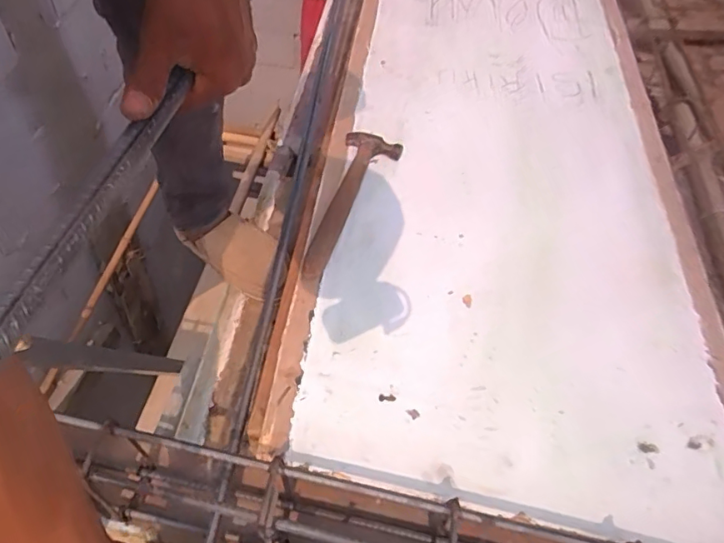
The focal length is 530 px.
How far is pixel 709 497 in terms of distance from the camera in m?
0.586

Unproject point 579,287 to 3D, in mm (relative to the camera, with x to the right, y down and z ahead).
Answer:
(287, 22, 761)

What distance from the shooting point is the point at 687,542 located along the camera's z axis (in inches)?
22.04

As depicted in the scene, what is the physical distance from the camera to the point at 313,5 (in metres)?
1.938

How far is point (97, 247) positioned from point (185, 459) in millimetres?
1586

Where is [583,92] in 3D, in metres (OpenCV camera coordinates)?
(0.394, -0.325, 1.020)

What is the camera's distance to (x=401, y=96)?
96.7 cm

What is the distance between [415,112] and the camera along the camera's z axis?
3.088 ft

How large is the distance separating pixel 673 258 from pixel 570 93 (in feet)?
1.281

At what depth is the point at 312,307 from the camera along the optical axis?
694 millimetres

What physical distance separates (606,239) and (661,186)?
153 millimetres

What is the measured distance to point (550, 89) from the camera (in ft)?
3.355

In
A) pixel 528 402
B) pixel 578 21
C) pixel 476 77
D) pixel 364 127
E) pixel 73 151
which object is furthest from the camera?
pixel 73 151

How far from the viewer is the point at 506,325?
27.91 inches

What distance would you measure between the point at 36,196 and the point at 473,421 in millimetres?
1461

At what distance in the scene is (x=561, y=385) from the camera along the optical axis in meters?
0.663

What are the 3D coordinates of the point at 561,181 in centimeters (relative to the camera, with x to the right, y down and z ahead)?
(31.0, -14.3, 88.6)

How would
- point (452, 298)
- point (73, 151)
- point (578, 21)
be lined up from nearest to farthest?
1. point (452, 298)
2. point (578, 21)
3. point (73, 151)

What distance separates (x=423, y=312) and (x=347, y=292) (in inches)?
4.01

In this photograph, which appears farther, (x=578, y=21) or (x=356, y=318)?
(x=578, y=21)

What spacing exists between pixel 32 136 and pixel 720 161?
1.858 m

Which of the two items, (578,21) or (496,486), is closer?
(496,486)

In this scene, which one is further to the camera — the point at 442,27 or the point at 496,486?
the point at 442,27
